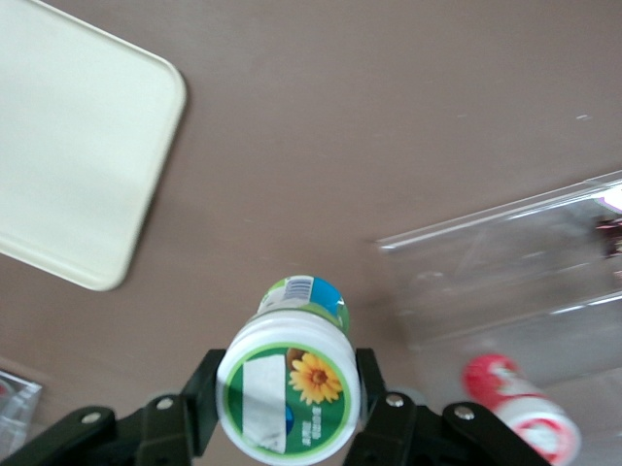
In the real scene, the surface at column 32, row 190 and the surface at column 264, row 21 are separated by 31.3 cm, point to point.
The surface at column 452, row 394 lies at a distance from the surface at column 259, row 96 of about 41.4 cm.
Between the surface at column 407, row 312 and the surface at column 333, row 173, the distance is 18.2 cm.
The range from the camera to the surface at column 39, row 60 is 38.3 cm.
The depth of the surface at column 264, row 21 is 37.2 cm.
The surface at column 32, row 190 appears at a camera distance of 41.2 cm.
